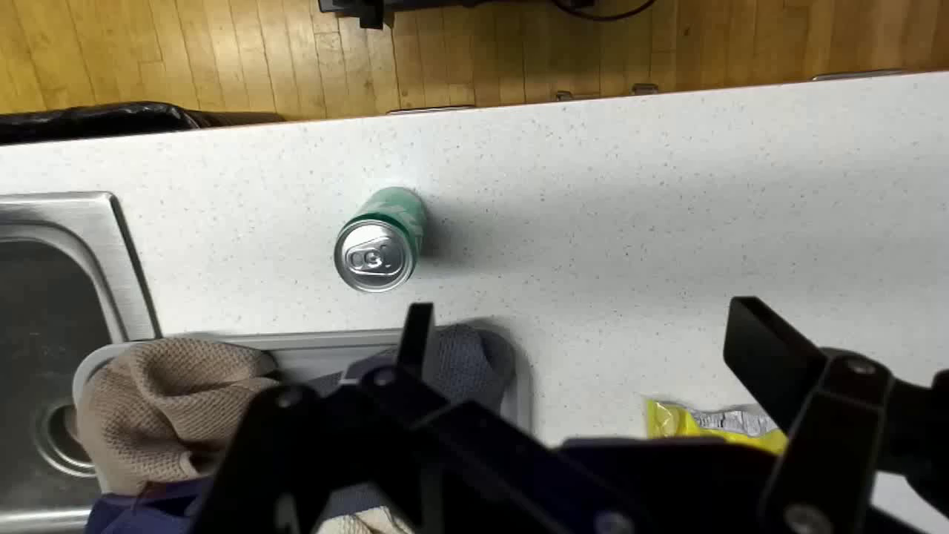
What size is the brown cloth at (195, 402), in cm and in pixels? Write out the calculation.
Physical size ≈ 17.3 cm
Opposite edges: (79, 435), (275, 381)
Size in pixels = √((275 - 79)² + (435 - 381)²) = 203 px
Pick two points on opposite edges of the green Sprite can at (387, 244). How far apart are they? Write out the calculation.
Physical size ≈ 5.4 cm
Opposite edges: (354, 215), (414, 268)
Size in pixels = √((414 - 354)² + (268 - 215)²) = 80 px
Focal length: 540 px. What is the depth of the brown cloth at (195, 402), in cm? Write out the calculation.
Depth = focal length · physical size / size in pixels = 540 · 17.3 / 203 = 46.0 cm
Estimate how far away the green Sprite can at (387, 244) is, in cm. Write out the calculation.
Depth = focal length · physical size / size in pixels = 540 · 5.4 / 80 = 36.5 cm
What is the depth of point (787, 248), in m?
0.478
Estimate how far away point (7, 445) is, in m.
0.551
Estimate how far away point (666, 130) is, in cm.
44.4
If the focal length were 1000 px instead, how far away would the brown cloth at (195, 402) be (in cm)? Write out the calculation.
Depth = focal length · physical size / size in pixels = 1000 · 17.3 / 203 = 85.2 cm
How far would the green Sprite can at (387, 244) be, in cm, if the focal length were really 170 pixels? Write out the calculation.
Depth = focal length · physical size / size in pixels = 170 · 5.4 / 80 = 11.5 cm
